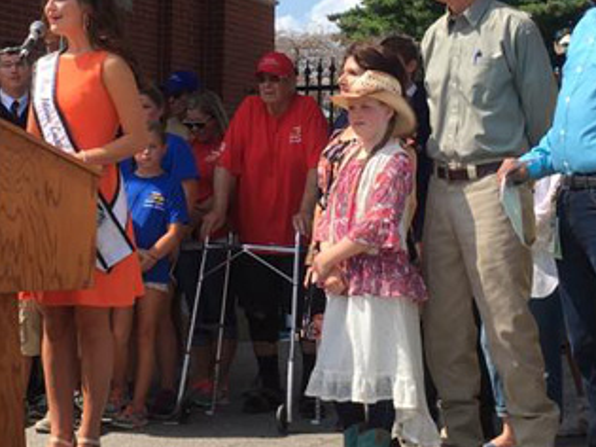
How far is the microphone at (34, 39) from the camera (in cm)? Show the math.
Edge pixels: (42, 20), (24, 58)
Physical size parallel to the image plane ≈ 15.8 cm
Size in pixels = √((42 - 24)² + (58 - 20)²) = 42 px
Focal length ≈ 1170 px
Depth = focal length · physical size / size in pixels = 1170 · 15.8 / 42 = 440.1 cm
